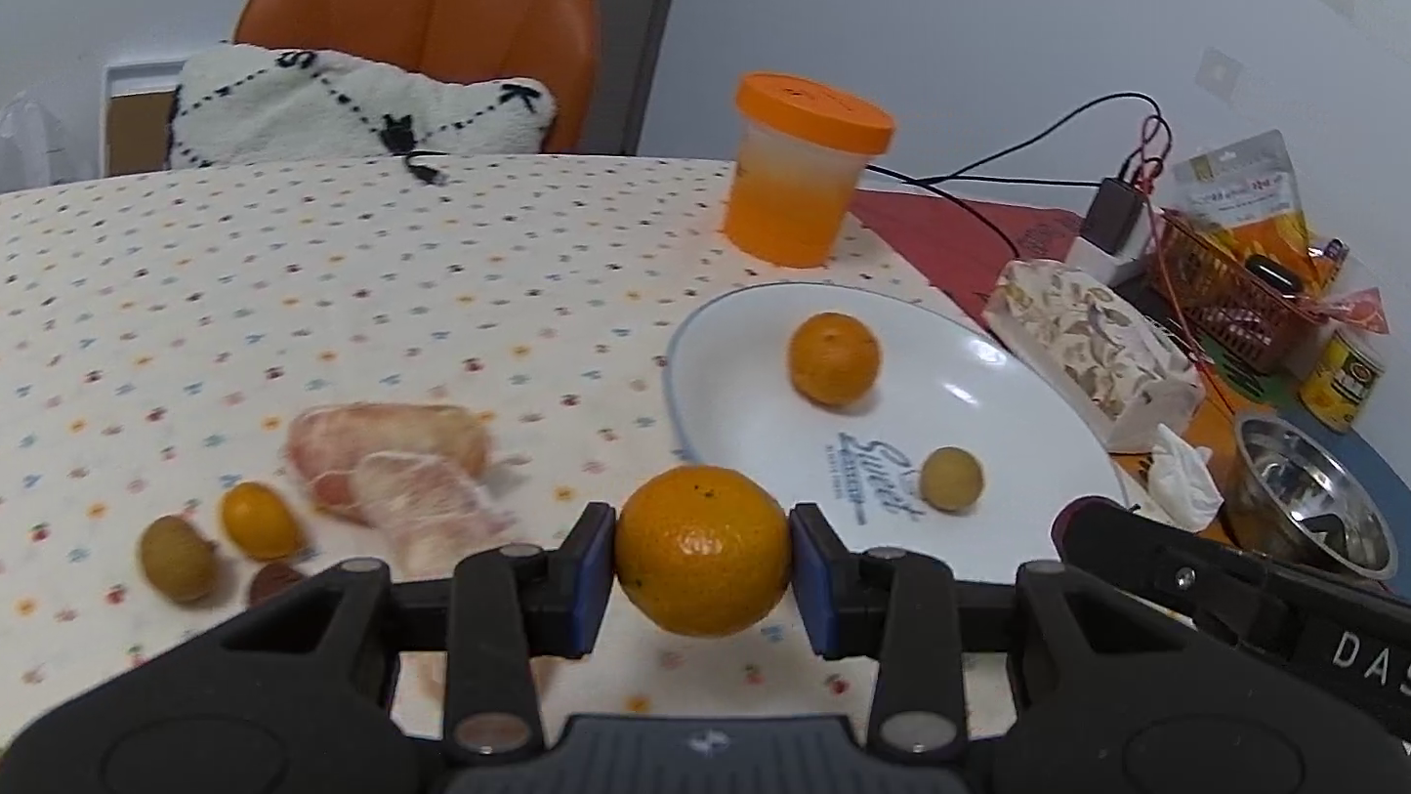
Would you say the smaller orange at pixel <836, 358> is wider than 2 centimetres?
yes

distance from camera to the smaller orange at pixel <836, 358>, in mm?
approx. 314 millimetres

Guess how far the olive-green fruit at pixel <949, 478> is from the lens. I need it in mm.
approx. 282 millimetres

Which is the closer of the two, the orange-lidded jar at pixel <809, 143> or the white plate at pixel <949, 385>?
the white plate

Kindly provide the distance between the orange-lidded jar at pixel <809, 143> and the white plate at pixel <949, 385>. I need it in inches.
approx. 6.4 inches

